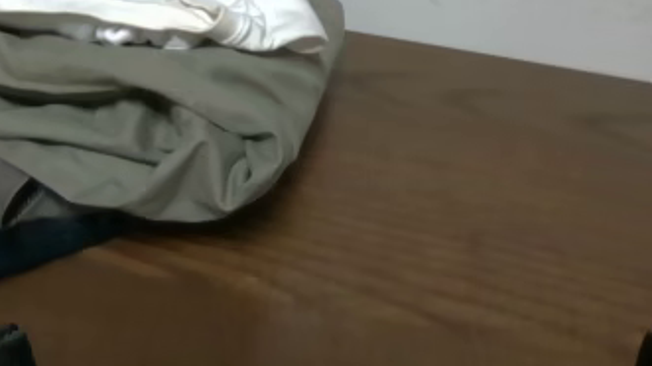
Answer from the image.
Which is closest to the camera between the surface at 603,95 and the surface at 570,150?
The surface at 570,150

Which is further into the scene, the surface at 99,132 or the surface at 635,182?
The surface at 635,182

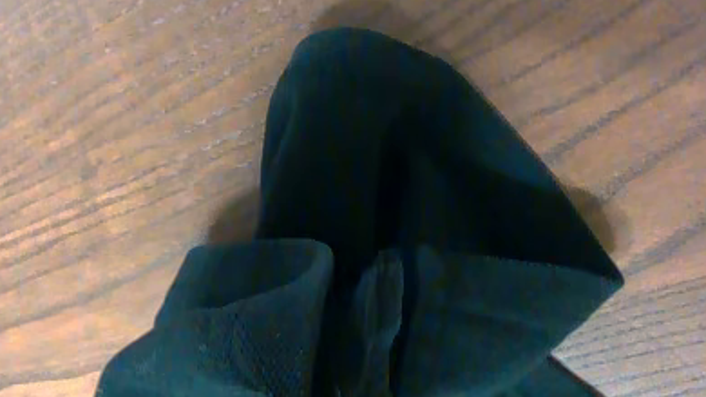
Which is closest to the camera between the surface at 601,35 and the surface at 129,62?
The surface at 601,35

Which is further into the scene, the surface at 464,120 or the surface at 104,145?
The surface at 104,145

